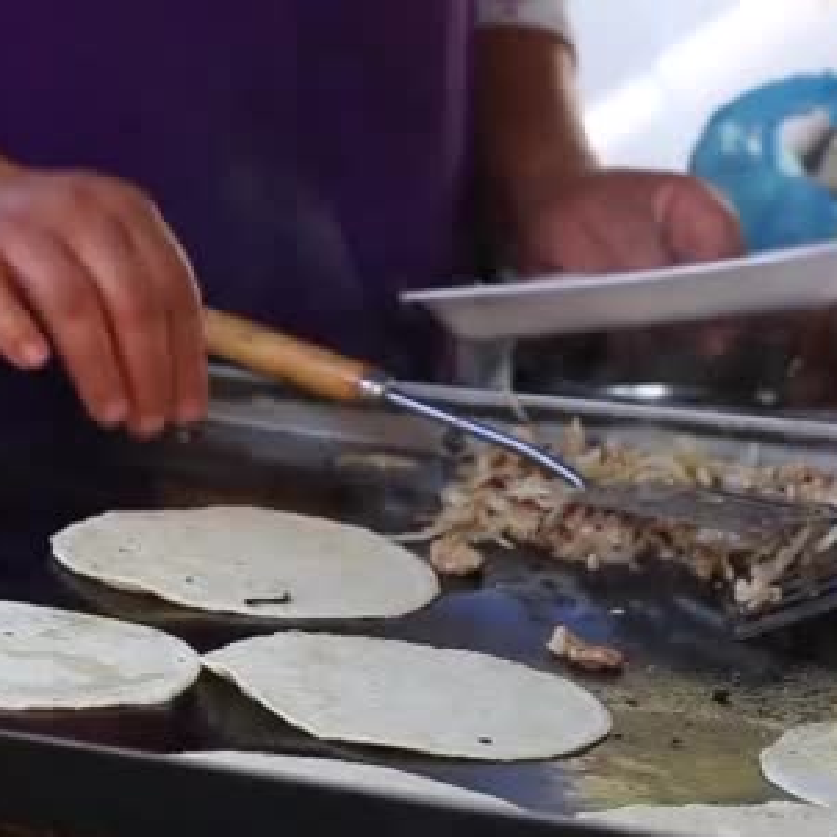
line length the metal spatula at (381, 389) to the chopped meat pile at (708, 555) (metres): 0.15
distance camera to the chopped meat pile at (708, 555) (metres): 1.33
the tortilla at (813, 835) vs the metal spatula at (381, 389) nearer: tortilla
